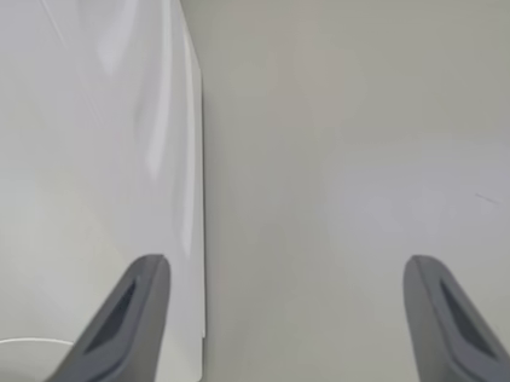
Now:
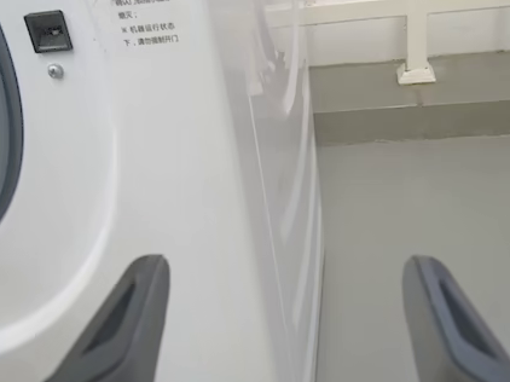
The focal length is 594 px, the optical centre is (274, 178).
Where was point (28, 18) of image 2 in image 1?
out of view
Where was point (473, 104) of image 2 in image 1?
out of view
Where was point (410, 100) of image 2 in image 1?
out of view
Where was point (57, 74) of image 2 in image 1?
out of view
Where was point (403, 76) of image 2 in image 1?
out of view
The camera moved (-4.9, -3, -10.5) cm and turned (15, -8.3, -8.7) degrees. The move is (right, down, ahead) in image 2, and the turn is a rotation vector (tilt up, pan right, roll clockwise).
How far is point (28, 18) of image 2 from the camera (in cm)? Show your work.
Same point in image 1: out of view, so can't triangulate
Depth by eye ≈ 31.5 cm
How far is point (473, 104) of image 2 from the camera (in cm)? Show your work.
Same point in image 1: out of view, so can't triangulate
Depth by eye ≈ 103.5 cm
